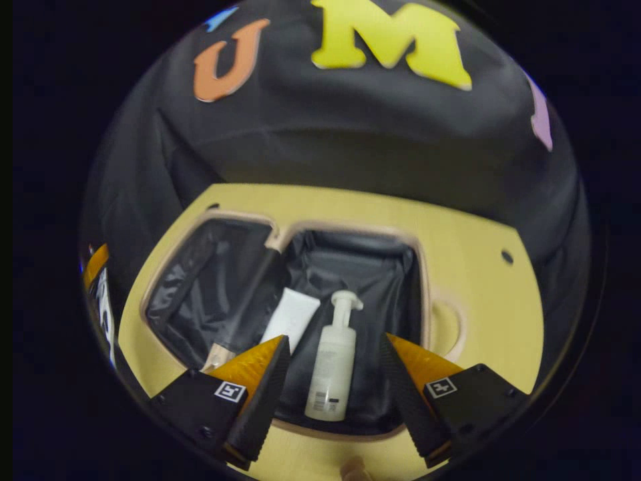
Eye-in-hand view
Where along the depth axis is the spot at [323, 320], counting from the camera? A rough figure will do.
roughly 30 cm
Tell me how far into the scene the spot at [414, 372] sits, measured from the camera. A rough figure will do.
roughly 9 cm
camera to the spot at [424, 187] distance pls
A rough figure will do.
roughly 57 cm
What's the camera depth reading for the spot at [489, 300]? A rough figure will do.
roughly 31 cm
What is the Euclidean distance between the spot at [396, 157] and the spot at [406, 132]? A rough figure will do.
roughly 9 cm
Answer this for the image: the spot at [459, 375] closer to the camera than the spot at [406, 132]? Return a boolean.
true
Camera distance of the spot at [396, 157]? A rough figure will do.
roughly 52 cm
